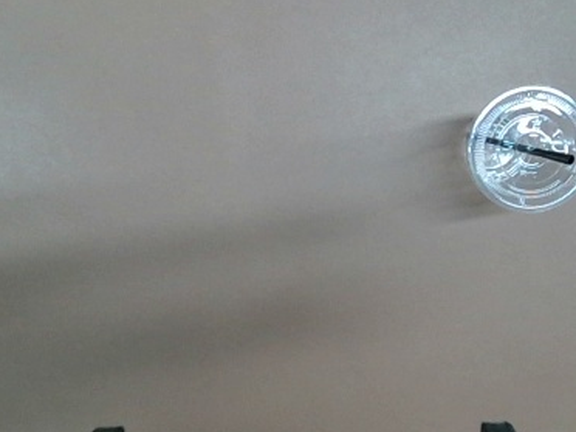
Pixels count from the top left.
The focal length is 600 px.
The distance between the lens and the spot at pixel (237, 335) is 0.643 m.
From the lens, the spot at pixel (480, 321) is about 0.607 m away.
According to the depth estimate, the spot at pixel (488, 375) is 0.614 m from the camera.
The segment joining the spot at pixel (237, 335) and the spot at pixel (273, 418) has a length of 0.101 m.
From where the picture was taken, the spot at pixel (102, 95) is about 0.623 m away.
